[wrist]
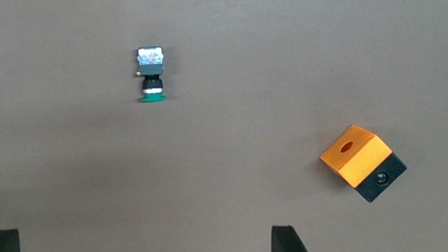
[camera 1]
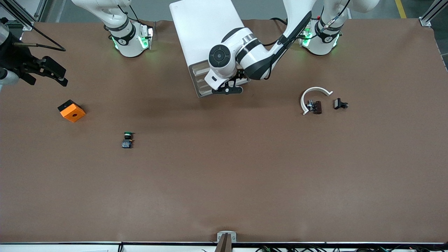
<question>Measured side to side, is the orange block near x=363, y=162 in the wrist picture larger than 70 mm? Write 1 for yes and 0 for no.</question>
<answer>1</answer>
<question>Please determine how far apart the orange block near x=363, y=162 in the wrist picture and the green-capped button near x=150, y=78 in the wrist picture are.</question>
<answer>313 mm</answer>
